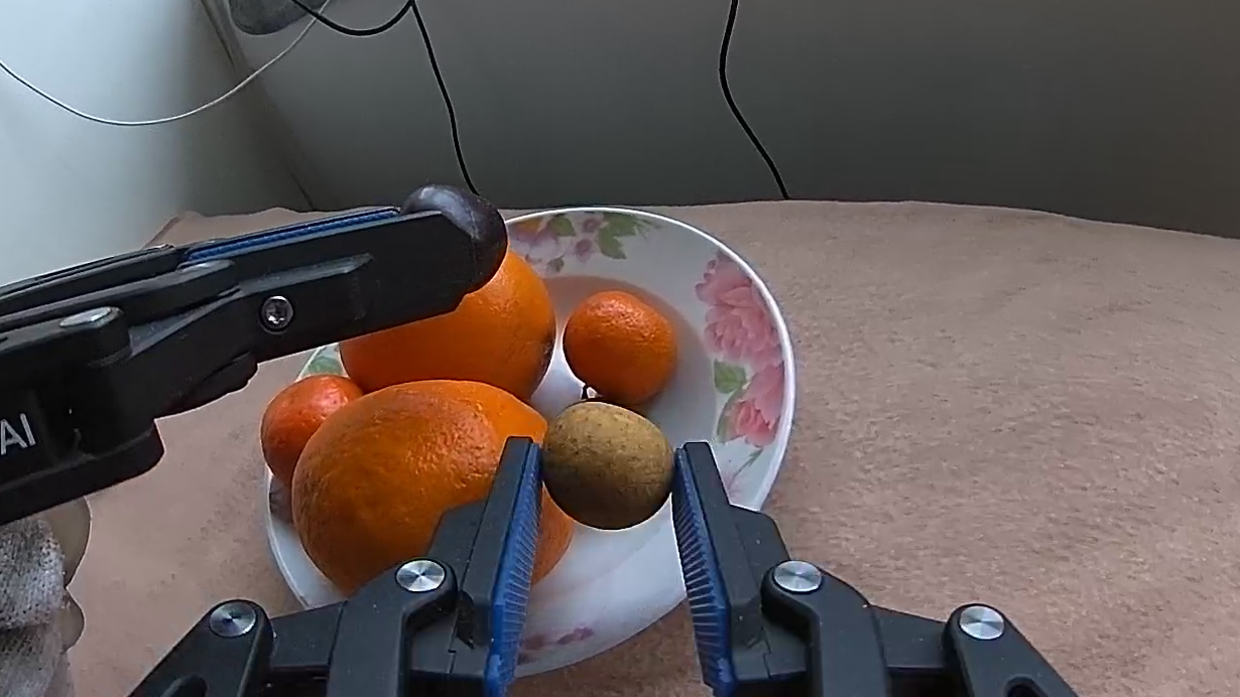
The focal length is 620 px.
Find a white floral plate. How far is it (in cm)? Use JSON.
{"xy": [727, 395], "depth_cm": 17.8}
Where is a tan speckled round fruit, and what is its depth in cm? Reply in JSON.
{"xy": [609, 463], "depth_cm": 11.0}
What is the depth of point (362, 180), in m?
0.570
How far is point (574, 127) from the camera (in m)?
0.435
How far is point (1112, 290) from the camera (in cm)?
18.0
